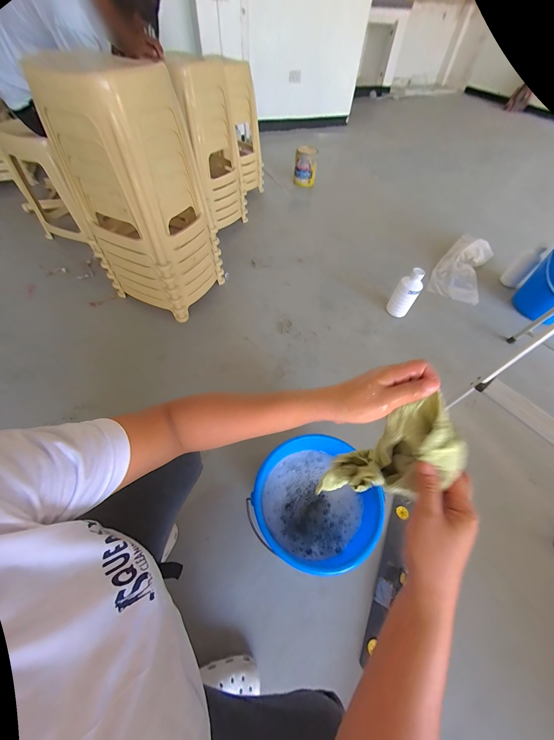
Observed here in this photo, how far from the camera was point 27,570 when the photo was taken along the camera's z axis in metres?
0.166

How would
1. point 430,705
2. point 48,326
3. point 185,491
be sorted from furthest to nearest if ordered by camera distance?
1. point 48,326
2. point 185,491
3. point 430,705

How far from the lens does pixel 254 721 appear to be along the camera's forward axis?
34.2 centimetres

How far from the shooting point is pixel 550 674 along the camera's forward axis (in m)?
0.559

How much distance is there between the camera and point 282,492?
61.3cm

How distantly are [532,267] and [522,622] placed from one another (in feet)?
4.713

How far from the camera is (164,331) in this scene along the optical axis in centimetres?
112.0

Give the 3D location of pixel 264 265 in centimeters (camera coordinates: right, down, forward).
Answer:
(-6.9, -57.6, 142.2)

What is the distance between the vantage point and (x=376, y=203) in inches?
74.75

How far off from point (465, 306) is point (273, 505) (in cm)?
134.8

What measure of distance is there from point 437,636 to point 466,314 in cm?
141.5

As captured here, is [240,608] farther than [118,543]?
Yes

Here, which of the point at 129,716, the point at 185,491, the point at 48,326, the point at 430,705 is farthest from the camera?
the point at 48,326

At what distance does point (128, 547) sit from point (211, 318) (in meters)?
0.996

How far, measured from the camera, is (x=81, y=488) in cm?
21.7

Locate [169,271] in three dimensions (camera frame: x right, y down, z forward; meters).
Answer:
(-0.388, -0.353, 0.927)

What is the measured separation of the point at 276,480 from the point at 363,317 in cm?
87.8

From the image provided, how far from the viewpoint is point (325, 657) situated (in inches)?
22.27

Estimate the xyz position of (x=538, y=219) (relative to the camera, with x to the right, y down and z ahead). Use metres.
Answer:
(1.645, -0.944, 1.616)

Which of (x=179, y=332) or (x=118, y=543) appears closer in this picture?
(x=118, y=543)

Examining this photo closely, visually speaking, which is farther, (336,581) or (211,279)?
(211,279)

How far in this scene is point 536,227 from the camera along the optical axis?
5.355 ft

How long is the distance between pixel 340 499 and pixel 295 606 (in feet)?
0.964
